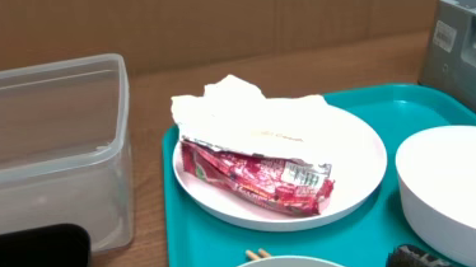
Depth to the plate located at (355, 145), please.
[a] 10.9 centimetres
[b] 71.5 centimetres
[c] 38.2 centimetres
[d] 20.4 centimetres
c
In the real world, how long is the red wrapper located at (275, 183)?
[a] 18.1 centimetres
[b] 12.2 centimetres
b
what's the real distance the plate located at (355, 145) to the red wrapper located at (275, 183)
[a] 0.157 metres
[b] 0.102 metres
b
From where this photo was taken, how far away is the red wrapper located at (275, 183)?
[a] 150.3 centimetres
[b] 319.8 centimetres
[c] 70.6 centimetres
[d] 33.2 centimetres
d
